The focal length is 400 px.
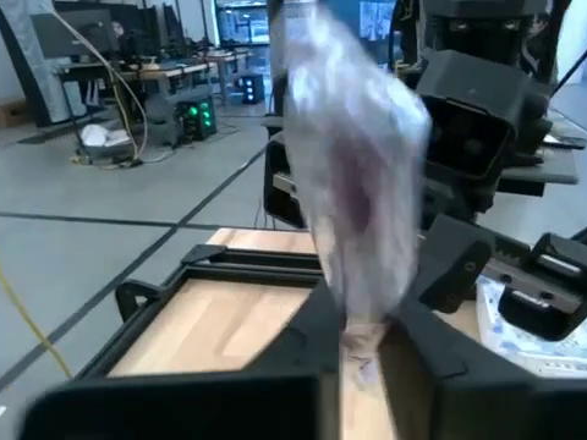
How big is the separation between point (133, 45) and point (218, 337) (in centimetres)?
474.9

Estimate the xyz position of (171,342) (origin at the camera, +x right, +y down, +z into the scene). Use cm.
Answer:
(-15.8, 16.1, 52.8)

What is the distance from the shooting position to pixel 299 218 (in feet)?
0.81

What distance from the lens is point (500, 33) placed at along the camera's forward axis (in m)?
0.20

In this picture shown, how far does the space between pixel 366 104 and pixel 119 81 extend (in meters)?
4.83

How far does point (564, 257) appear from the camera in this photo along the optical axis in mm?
170

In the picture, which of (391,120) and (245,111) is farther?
(245,111)

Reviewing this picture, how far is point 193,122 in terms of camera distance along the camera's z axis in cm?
478.5

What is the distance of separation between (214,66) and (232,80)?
1.046 feet

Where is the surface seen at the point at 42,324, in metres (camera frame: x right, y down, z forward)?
(-1.203, 0.504, 1.976)

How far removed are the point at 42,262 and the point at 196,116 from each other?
2710mm

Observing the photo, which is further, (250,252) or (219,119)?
(219,119)

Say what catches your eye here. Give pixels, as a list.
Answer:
- clear packet [355,320]

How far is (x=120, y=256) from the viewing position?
2.53 m

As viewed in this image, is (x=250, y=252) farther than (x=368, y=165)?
Yes

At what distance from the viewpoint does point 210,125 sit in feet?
15.96

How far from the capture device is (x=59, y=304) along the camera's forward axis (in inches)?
83.14

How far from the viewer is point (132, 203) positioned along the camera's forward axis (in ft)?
10.75
